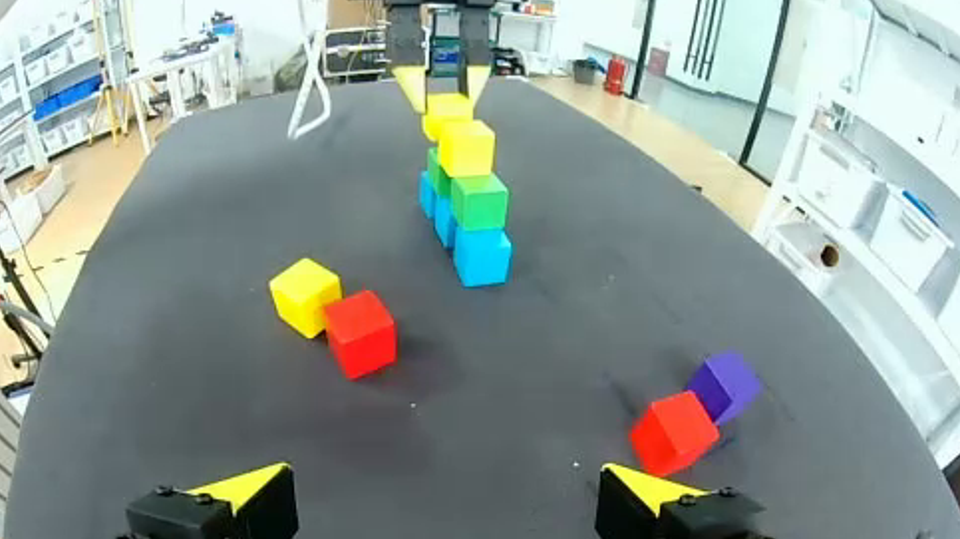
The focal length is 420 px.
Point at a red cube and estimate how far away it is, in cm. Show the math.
Location: (358, 323)
Edge pixels: (347, 299), (376, 369)
Apparent size = √((376 - 347)² + (369 - 299)²) = 76 px
True size ≈ 4.0 cm
Distance = focal length · true size / apparent size = 420 · 4.0 / 76 = 22.1 cm
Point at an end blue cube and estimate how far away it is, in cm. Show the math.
Location: (481, 253)
Edge pixels: (453, 260), (509, 257)
Apparent size = √((509 - 453)² + (260 - 257)²) = 56 px
True size ≈ 3.6 cm
Distance = focal length · true size / apparent size = 420 · 3.6 / 56 = 27.0 cm
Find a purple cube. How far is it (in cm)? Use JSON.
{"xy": [724, 382], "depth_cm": 19.6}
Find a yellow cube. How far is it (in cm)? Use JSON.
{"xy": [464, 140], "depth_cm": 24.9}
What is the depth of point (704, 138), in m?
2.959
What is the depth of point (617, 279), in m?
0.292
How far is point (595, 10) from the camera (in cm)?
324.1
